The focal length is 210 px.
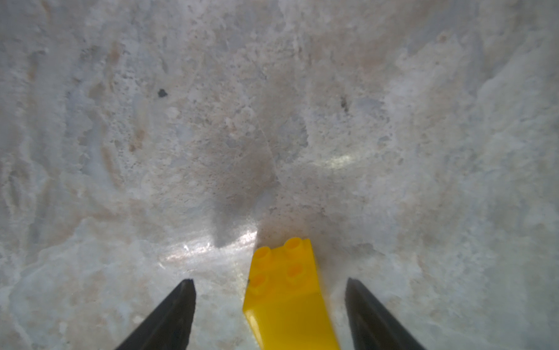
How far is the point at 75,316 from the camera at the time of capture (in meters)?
0.128

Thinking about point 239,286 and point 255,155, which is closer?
point 255,155

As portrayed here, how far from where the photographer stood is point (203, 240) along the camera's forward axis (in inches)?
4.32

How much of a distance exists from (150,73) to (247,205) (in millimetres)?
70

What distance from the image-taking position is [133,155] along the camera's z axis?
9.7 cm

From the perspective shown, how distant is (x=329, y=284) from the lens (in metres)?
0.116

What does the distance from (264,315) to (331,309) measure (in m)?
0.056

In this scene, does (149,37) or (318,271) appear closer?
(149,37)

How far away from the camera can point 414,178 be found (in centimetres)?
9.8

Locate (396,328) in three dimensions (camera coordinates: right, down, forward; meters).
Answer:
(0.035, 0.043, 0.066)

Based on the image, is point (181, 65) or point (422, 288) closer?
point (181, 65)

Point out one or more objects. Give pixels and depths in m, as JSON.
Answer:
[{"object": "yellow brick", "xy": [287, 295], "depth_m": 0.080}]

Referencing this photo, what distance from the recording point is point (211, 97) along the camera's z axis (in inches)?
3.51

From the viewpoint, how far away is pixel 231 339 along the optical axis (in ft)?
0.426

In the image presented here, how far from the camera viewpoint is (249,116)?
9.1 cm

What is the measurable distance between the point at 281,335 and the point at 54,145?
133 mm

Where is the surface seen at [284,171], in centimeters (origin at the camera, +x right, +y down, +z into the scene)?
(0.2, -0.1, 9.8)

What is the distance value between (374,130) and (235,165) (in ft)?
0.209
